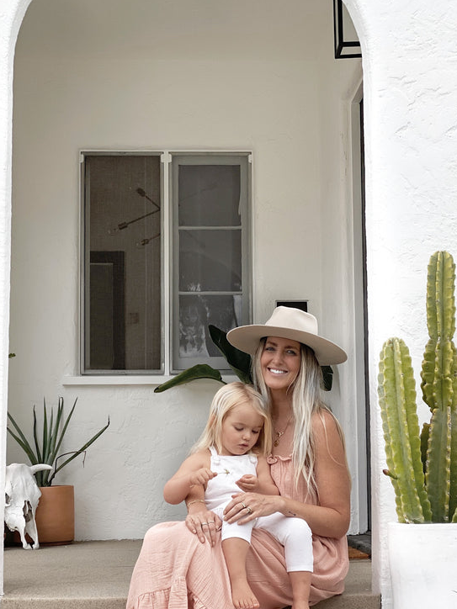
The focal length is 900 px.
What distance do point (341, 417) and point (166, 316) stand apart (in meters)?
1.25

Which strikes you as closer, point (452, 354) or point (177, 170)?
point (452, 354)

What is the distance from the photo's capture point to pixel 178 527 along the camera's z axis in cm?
299

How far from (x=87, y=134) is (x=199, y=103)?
74 cm

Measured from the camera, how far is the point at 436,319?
3.06 metres

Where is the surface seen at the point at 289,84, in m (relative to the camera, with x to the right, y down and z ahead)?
(0.39, -1.40, 5.81)

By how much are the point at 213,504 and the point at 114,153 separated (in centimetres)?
315

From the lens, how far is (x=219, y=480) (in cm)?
317

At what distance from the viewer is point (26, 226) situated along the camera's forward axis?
5.64m

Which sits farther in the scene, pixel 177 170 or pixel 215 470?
pixel 177 170

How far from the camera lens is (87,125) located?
5.75 m

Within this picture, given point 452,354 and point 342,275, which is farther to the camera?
point 342,275

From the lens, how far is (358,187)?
5.22 metres

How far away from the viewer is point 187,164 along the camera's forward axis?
582cm

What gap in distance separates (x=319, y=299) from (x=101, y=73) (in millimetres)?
1988

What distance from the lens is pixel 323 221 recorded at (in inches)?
223

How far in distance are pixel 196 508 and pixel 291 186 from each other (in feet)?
10.0

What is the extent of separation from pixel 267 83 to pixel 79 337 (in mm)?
2006

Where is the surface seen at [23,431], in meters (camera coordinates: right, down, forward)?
(-1.25, 0.77, 5.44)

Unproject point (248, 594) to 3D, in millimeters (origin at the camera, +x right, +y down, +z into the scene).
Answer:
(66, 939, 2897)

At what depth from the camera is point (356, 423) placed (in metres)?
5.11
